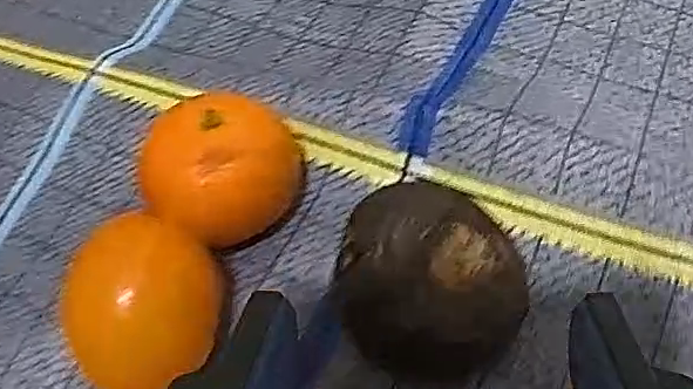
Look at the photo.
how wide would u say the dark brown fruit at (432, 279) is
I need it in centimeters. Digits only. 3.5
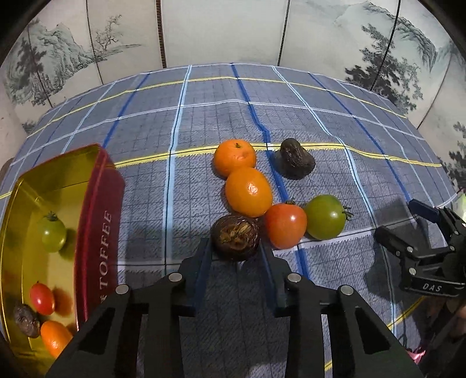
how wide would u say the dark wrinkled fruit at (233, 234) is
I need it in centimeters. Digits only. 3.2
